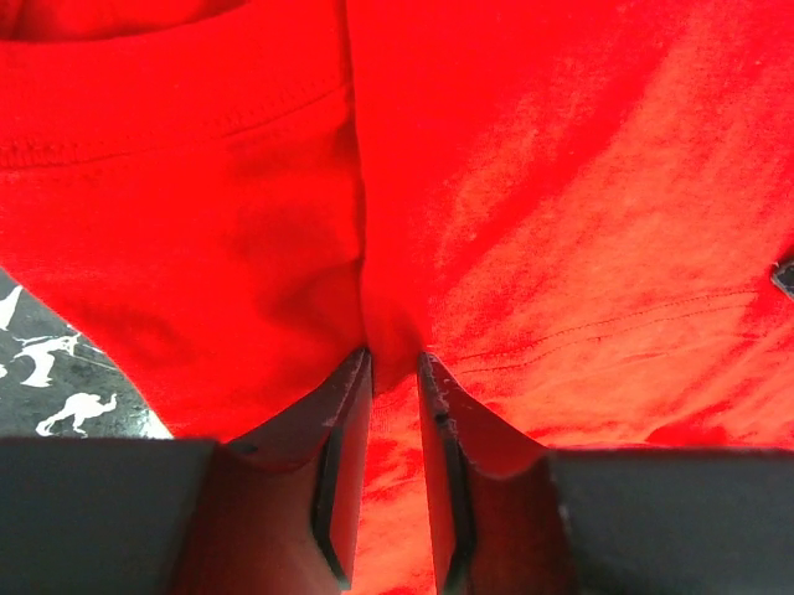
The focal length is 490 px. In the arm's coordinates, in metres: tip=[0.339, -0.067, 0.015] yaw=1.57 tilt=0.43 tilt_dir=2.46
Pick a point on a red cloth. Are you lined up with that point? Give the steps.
Red cloth: at (392, 360)
Where the gripper would land: (391, 362)
Error right in the image: about 0.001 m
Error up in the image: about 0.001 m
Image right, in the arm's axes = (cos(yaw), sin(yaw)) = (cos(1.57), sin(1.57)) = (0.001, 1.000)
Image up, in the arm's axes = (-sin(yaw), cos(yaw)) = (-1.000, 0.001)
Move = error right * image right + error up * image up = 0.001 * (0.001, 1.000) + 0.001 * (-1.000, 0.001) = (-0.001, 0.001) m
Target = tip + move = (0.339, -0.067) + (-0.001, 0.001) = (0.338, -0.066) m
Distance to move = sqrt((-0.001)^2 + 0.001^2) = 0.001 m
Lined up (within 0.02 m)? 0.001 < 0.02, so yes
